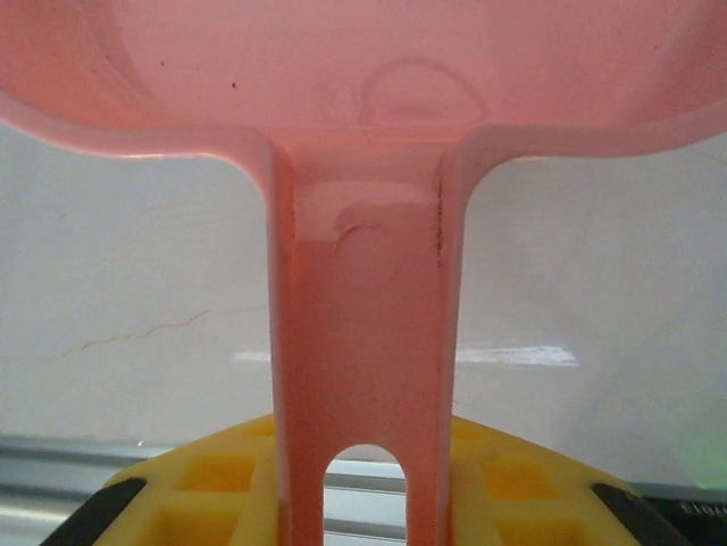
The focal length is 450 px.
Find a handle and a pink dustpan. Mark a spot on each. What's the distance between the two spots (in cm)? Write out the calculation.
Handle: pixel (367, 222), depth ~ 6.0 cm
Pink dustpan: pixel (367, 113), depth ~ 9.1 cm
Offset in the image plane ~ 2.6 cm
Depth offset = 9.1 - 6.0 = 3.1 cm
Straight-line distance = sqrt(offset in the image plane**2 + depth offset**2) = sqrt(2.6**2 + 3.1**2) = 4.0 cm
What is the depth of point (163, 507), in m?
0.060
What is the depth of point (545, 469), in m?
0.071
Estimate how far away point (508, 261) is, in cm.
20.5
